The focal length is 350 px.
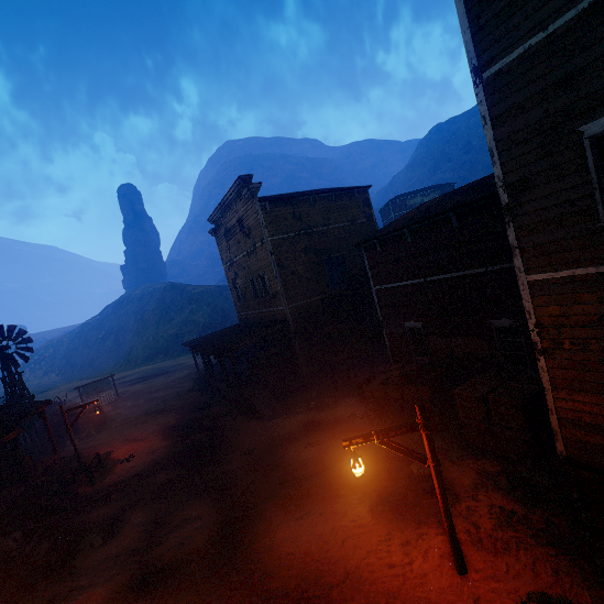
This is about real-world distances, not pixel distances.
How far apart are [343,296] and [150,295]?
210 feet

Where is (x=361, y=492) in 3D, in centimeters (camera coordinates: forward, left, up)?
(984, -168, -536)

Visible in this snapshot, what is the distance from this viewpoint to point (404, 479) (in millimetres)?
9886

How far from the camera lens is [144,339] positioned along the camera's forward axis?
6310cm

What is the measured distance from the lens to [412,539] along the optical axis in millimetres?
7720

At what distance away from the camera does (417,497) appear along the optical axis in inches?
354

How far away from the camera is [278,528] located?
368 inches

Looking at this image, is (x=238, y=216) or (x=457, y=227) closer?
(x=457, y=227)

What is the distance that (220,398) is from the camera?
23.6m

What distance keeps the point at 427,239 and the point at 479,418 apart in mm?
6224

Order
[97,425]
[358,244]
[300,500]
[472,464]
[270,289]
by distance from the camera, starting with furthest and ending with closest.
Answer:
[97,425] → [270,289] → [358,244] → [300,500] → [472,464]

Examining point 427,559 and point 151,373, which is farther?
point 151,373

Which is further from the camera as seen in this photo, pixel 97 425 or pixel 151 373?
pixel 151 373

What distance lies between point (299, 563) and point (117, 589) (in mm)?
4778

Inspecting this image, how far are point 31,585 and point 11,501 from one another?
16.7 feet

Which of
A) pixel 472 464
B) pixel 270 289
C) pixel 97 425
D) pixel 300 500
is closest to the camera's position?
pixel 472 464

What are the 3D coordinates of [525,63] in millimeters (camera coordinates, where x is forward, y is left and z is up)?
(6066, -3895, 4162)

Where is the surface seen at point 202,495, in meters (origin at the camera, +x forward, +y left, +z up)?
(12.08, 3.38, -6.62)

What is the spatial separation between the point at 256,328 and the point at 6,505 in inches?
528

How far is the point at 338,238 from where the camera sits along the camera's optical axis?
22165mm

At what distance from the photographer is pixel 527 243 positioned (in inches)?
267

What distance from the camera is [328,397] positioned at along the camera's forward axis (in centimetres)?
1809

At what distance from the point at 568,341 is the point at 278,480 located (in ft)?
30.7
